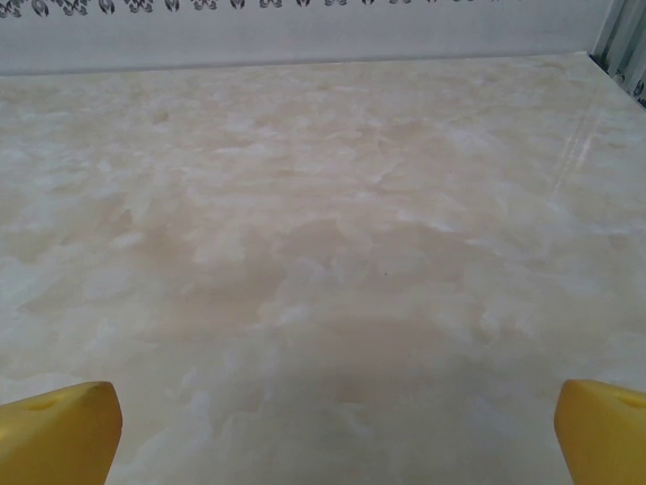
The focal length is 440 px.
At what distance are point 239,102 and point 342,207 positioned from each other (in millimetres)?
149

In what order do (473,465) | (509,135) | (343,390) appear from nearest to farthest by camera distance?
(473,465) < (343,390) < (509,135)

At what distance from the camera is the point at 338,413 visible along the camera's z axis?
178 millimetres

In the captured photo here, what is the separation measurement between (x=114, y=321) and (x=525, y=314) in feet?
0.640

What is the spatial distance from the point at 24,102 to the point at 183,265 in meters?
0.248

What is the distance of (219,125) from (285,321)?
0.604 ft

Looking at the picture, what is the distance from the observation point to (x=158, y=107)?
35.2 centimetres

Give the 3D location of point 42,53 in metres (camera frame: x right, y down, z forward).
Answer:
(-0.271, -0.183, 0.427)

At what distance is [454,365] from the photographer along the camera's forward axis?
7.46 inches

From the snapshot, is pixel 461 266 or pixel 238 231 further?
pixel 238 231

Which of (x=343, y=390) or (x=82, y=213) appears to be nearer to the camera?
(x=343, y=390)

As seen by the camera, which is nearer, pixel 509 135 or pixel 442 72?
pixel 509 135

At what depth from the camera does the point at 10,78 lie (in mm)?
398

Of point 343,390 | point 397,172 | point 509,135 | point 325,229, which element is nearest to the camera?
point 343,390

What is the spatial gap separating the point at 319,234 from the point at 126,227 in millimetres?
112

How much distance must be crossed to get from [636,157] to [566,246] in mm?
110

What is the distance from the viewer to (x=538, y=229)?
0.243 meters

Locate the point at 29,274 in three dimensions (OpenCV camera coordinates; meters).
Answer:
(-0.154, 0.017, 0.235)

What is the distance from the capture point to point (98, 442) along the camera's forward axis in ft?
0.286

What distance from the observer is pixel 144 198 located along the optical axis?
27.5 cm

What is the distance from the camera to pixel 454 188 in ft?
0.888

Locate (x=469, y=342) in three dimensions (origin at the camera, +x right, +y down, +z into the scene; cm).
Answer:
(6.6, 4.5, 19.7)

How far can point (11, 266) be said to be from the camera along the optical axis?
9.43 inches
